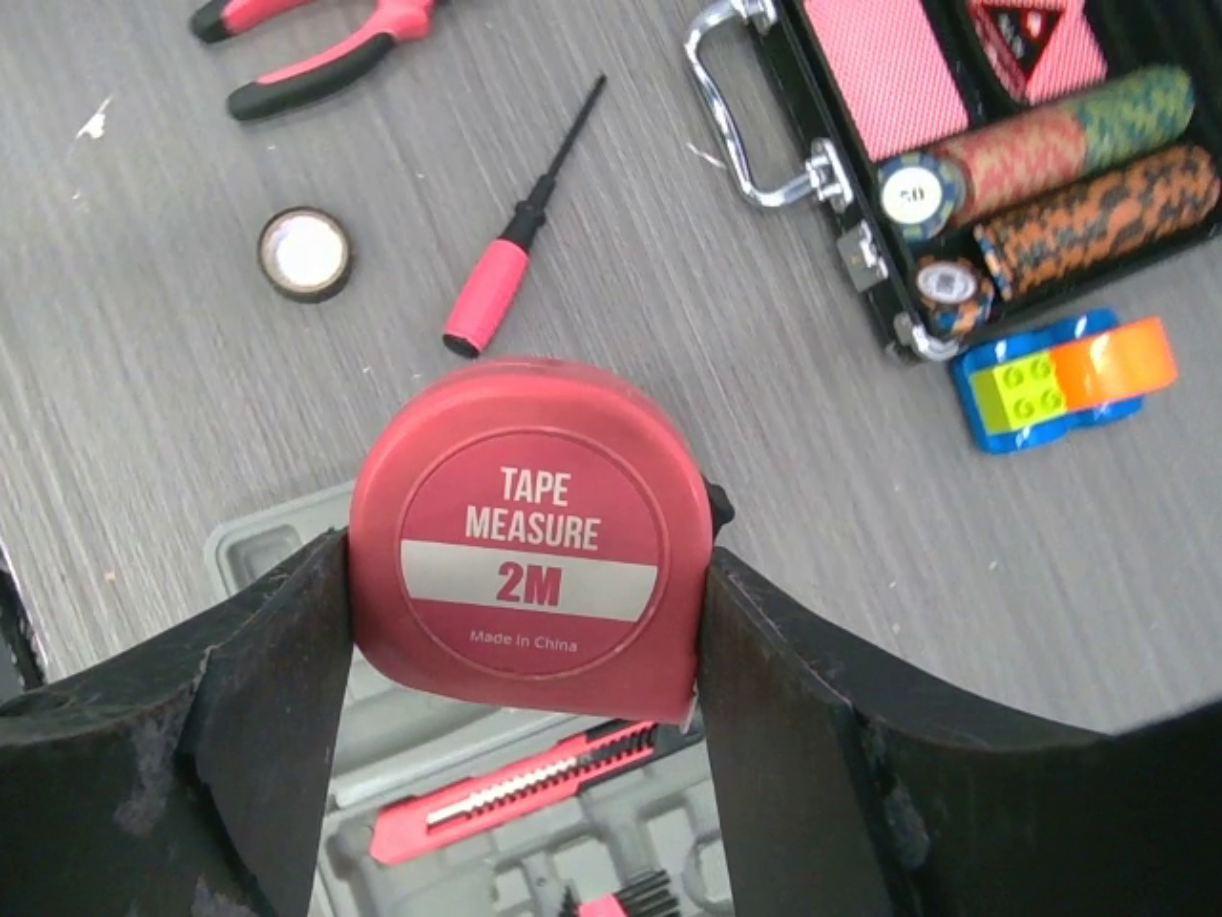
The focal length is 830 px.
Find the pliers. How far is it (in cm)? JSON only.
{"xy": [308, 81], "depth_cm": 37.5}
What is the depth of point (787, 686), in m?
0.090
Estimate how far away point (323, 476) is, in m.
0.378
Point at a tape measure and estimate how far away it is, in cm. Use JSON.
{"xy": [527, 558], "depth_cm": 13.0}
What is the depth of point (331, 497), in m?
0.362
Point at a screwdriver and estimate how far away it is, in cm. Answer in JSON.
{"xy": [484, 304], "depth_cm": 37.3}
